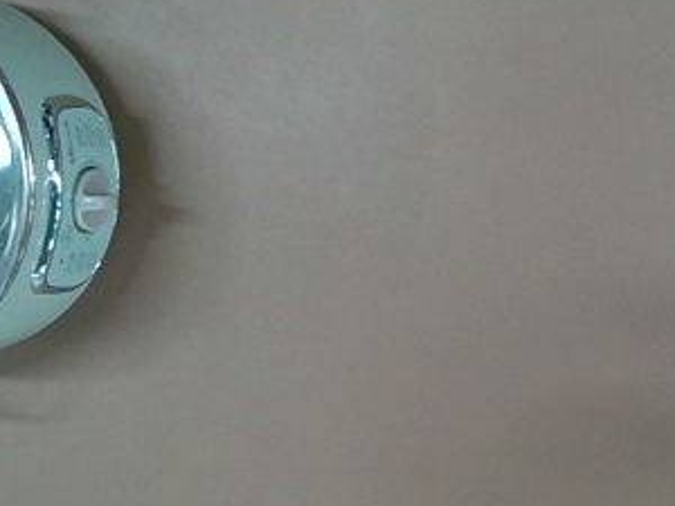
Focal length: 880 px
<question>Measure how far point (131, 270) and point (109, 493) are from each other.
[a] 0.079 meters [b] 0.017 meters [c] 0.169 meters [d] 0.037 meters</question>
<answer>c</answer>
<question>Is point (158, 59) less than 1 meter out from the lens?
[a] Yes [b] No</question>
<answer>a</answer>
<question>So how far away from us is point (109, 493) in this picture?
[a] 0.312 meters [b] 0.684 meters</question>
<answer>b</answer>
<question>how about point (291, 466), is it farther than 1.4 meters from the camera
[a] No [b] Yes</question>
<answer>a</answer>
